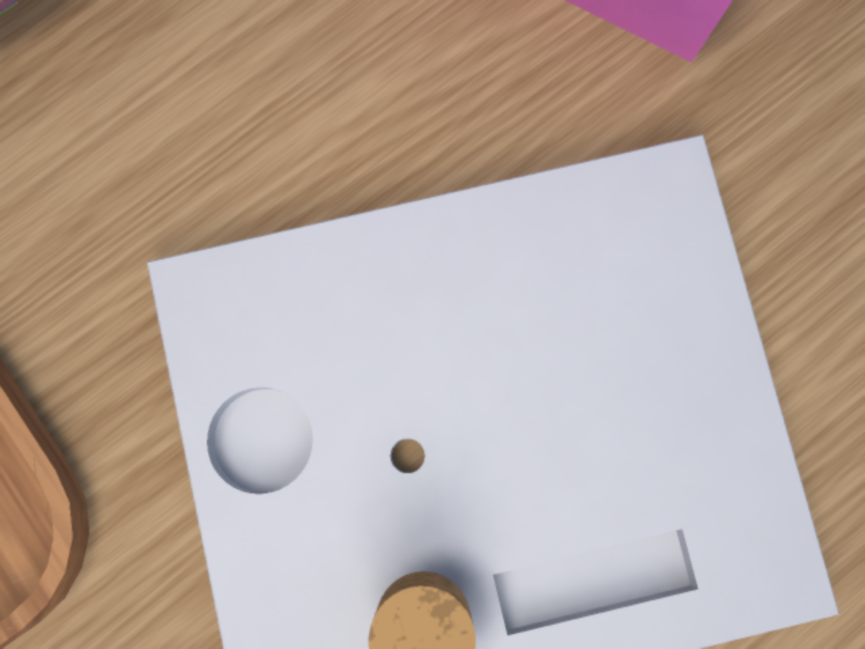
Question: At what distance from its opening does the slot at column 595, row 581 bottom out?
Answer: 8 millimetres

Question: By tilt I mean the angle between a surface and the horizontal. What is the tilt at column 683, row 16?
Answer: 90°

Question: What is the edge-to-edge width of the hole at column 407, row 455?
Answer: 10 millimetres

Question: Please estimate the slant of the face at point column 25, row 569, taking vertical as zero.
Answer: 90°

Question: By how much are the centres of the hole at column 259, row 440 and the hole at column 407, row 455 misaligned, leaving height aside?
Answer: 43 millimetres

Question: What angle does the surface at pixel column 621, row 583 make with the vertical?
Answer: 90°

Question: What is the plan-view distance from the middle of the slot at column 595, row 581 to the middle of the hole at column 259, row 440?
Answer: 105 millimetres

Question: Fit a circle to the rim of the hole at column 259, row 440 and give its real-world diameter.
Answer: 31 millimetres

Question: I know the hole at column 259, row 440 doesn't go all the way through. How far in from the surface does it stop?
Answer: 9 millimetres

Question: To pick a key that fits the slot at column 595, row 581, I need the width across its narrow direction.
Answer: 17 millimetres

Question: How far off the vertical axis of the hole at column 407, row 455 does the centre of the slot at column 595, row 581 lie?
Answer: 65 millimetres

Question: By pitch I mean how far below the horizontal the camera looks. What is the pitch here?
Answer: 82°

